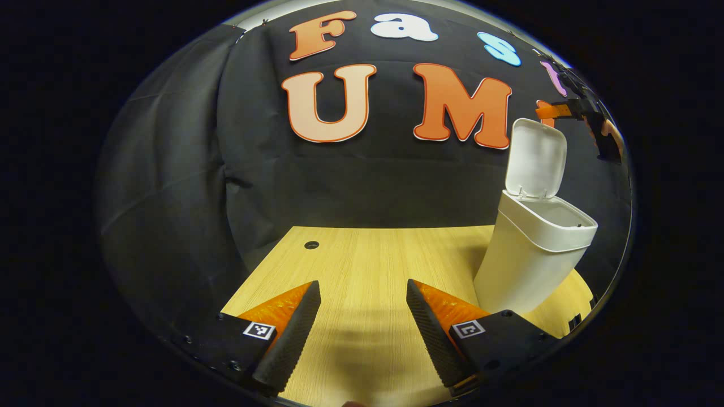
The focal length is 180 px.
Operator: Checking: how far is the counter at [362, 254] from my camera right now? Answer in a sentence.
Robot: Relative to the camera, the counter at [362, 254] sits at a depth of 0.565 m.
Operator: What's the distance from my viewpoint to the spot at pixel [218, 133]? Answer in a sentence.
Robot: Relative to the camera, the spot at pixel [218, 133] sits at a depth of 0.403 m.
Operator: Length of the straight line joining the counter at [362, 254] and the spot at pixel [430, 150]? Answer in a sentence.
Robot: The counter at [362, 254] and the spot at pixel [430, 150] sit about 0.428 m from each other.
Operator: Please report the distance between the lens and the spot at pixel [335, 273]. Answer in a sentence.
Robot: As far as I can tell, the spot at pixel [335, 273] is 0.484 m from the camera.
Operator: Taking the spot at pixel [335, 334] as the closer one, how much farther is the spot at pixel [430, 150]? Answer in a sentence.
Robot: The spot at pixel [430, 150] sits deeper in the scene than the spot at pixel [335, 334], by 0.207 m.
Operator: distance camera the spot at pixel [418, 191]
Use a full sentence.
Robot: The distance between the camera and the spot at pixel [418, 191] comes out to 0.578 m.
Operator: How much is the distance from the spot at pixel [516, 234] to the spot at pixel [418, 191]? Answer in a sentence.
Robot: Between the spot at pixel [516, 234] and the spot at pixel [418, 191], the distance is 0.373 m.
